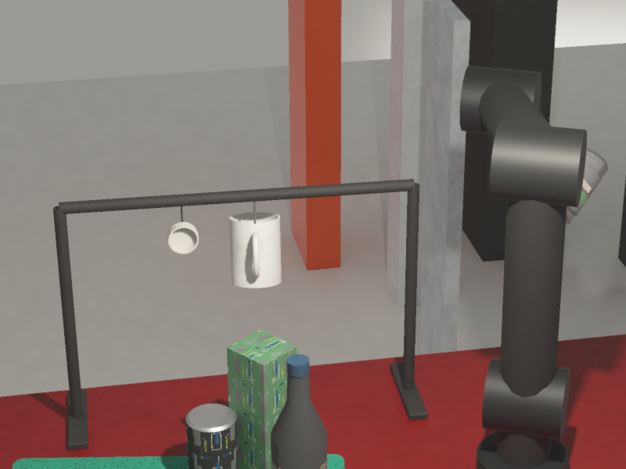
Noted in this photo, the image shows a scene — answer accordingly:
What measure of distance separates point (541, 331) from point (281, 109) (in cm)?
410.2

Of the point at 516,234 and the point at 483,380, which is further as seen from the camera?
the point at 483,380

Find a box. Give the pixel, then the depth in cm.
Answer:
(257, 393), 216.6 cm

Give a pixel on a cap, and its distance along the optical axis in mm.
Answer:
(182,238), 2270 mm

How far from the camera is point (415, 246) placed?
2.329 metres

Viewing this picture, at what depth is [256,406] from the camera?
7.142 feet

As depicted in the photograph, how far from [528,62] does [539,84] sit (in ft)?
7.436

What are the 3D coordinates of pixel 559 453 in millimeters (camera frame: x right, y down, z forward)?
(366, 326, 2236)

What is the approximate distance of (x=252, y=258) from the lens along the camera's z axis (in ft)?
7.520

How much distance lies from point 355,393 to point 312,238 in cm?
233.8

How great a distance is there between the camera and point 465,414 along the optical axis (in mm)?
2398

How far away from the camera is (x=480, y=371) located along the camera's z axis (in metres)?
2.516

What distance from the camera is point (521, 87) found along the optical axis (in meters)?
2.322

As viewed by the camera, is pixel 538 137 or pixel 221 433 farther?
pixel 221 433

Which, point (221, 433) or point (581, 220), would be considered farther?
point (581, 220)

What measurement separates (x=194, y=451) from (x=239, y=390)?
110 mm

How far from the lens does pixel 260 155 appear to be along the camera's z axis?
5.692 m

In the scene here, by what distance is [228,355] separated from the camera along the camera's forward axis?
2.182 meters

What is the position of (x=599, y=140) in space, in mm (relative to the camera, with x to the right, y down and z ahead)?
(1107, -364, 5805)
